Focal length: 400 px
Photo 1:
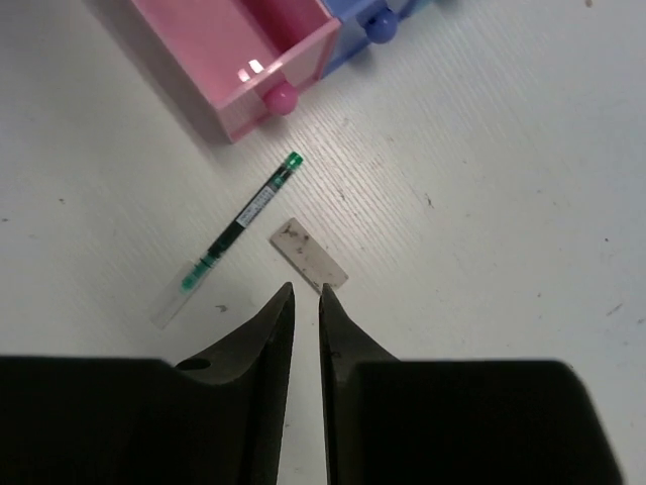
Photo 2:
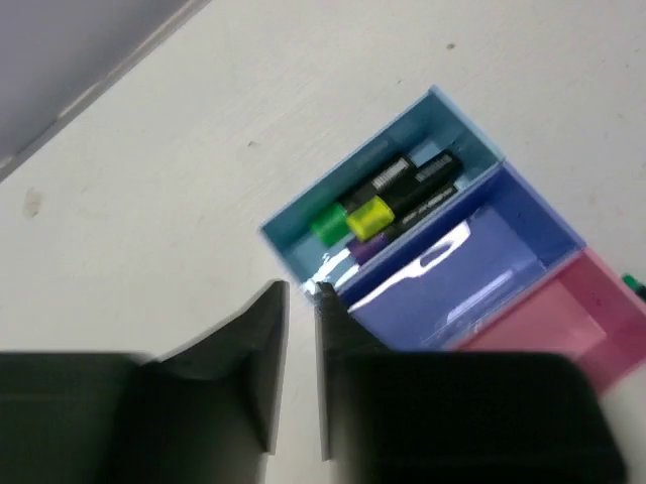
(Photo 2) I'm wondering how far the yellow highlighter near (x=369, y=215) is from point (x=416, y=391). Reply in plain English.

The distance separating point (x=416, y=391) and the yellow highlighter near (x=369, y=215) is roughly 29.2 cm.

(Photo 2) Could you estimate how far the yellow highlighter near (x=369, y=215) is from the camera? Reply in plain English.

Relative to the camera, the yellow highlighter near (x=369, y=215) sits at a depth of 32.0 cm.

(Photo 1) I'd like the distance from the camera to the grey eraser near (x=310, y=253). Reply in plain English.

The grey eraser near (x=310, y=253) has a depth from the camera of 25.6 cm.

